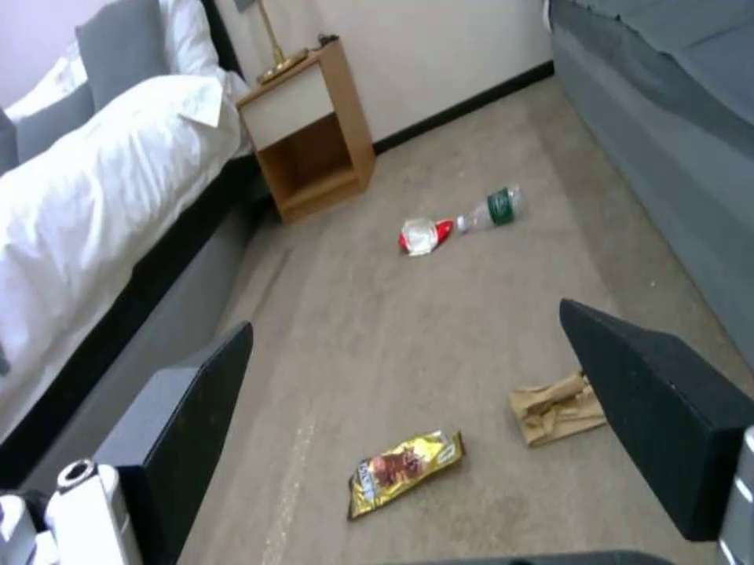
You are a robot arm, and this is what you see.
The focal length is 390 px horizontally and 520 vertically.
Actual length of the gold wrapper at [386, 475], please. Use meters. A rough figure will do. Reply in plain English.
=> At full length, the gold wrapper at [386, 475] measures close to 0.20 meters.
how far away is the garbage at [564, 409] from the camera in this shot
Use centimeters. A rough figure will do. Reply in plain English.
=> Along the camera's viewing axis, the garbage at [564, 409] is 57 centimeters out.
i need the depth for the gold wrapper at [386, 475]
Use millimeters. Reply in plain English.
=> The depth of the gold wrapper at [386, 475] is 646 millimeters.
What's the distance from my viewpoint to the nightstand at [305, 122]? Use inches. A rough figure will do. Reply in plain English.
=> The nightstand at [305, 122] has a depth from the camera of 61 inches.
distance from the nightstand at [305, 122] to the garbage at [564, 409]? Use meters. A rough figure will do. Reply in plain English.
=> Straight-line distance, the nightstand at [305, 122] to the garbage at [564, 409]: 1.27 meters.
